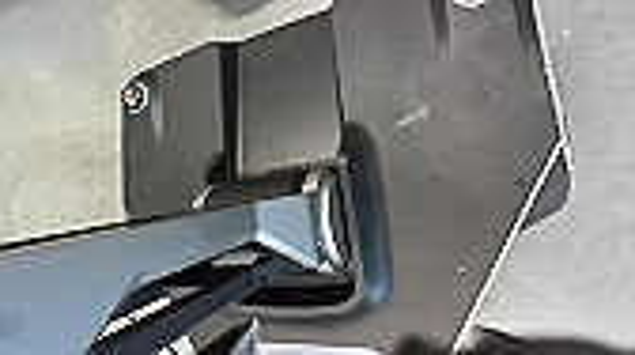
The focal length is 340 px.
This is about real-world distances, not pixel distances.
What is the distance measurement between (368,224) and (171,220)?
0.24 meters

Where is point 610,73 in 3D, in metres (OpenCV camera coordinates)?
(0.477, -0.169, 0.553)

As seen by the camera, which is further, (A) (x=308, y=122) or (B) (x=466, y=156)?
(A) (x=308, y=122)

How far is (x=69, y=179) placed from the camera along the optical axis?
1.09 metres

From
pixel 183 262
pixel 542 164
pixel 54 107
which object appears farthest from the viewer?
pixel 54 107

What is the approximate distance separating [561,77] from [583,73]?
0.109 ft

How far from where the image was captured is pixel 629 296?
567 mm

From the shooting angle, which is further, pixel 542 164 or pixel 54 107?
pixel 54 107

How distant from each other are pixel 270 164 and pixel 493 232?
30.5cm

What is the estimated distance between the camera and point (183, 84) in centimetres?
55.3

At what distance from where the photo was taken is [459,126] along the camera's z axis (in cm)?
37.7

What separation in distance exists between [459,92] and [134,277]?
356 millimetres

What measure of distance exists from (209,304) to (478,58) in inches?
14.15

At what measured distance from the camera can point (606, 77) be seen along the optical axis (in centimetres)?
55.5

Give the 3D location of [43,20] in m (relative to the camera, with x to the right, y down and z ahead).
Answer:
(-0.876, -0.505, 1.093)

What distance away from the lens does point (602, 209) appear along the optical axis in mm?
571

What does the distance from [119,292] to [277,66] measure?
0.43 meters

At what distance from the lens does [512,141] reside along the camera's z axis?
0.36 meters

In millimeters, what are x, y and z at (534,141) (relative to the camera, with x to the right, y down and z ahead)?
(223, -37, 349)

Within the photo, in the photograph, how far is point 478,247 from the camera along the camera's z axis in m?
0.35

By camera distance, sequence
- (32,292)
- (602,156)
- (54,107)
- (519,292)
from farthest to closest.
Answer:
(54,107)
(519,292)
(602,156)
(32,292)

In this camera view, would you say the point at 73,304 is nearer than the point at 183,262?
Yes

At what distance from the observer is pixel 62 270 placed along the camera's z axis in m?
0.15
